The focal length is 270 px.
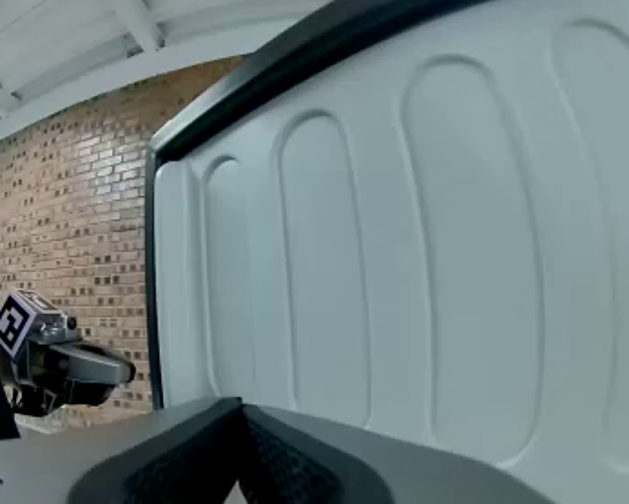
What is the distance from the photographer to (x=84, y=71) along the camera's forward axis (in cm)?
137.1

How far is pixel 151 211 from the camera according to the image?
175 mm

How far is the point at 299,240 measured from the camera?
131mm

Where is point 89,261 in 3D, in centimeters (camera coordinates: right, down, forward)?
(-130.9, 4.5, 126.5)

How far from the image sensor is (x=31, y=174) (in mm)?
1285

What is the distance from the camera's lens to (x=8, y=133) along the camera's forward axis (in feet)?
4.22

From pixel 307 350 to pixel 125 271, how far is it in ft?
5.06

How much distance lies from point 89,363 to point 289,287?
0.29m

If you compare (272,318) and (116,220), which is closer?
(272,318)

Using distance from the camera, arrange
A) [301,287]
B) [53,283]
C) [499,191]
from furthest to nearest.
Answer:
[53,283] > [301,287] > [499,191]

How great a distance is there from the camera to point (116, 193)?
1.31 m

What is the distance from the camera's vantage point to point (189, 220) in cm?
16.1

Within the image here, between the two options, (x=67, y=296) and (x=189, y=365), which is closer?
(x=189, y=365)

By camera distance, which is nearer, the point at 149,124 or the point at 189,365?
the point at 189,365

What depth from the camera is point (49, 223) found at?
4.158ft

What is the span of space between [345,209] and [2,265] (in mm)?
2533

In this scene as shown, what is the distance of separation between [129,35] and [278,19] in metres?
1.01

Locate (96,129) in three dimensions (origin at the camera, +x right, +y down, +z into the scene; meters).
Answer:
(-1.353, -0.832, 1.336)

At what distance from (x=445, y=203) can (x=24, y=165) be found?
2544 mm

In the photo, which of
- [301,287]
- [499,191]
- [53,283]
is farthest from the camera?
[53,283]

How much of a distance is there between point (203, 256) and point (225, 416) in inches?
4.03

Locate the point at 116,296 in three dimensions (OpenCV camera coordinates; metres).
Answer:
(-1.094, 0.245, 1.259)

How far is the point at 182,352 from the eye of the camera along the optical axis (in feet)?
0.50
